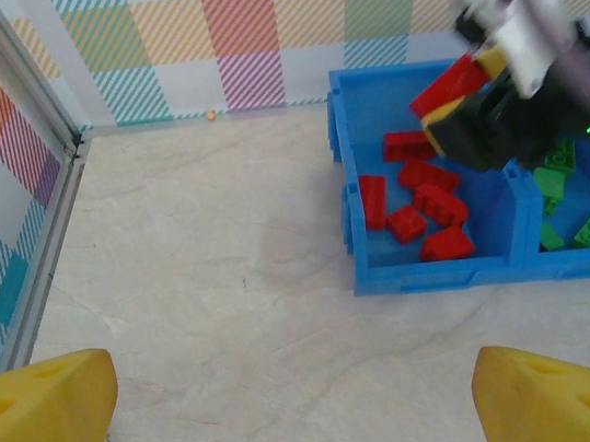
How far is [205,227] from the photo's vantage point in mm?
512

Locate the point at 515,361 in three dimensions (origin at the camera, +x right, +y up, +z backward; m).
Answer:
(0.041, -0.026, -0.081)

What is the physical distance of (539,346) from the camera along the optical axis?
406 mm

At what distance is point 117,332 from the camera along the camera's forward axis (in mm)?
446

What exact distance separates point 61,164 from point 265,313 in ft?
1.377

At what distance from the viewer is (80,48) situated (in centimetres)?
54.5

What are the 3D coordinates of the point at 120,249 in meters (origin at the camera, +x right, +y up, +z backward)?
(-0.205, -0.034, -0.503)

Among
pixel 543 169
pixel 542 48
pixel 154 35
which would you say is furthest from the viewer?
pixel 154 35

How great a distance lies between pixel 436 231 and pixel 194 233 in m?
0.277

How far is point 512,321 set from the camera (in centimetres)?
42.1

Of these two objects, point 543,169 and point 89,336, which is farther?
point 543,169

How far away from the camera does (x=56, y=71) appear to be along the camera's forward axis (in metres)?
0.569

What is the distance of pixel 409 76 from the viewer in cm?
47.8

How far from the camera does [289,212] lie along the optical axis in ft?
1.689

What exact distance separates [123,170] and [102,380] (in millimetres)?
533

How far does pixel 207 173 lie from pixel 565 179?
0.430 m

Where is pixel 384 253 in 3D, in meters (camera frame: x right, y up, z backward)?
(0.098, -0.035, -0.471)

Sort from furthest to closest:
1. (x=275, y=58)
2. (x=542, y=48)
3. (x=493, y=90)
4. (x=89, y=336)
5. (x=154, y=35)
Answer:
(x=275, y=58), (x=154, y=35), (x=89, y=336), (x=493, y=90), (x=542, y=48)

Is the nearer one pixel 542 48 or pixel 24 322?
pixel 542 48

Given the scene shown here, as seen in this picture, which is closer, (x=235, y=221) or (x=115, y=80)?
(x=235, y=221)

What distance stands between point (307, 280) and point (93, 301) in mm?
234

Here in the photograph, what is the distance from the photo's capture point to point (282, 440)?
1.240 ft

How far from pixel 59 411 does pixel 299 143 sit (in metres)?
0.524
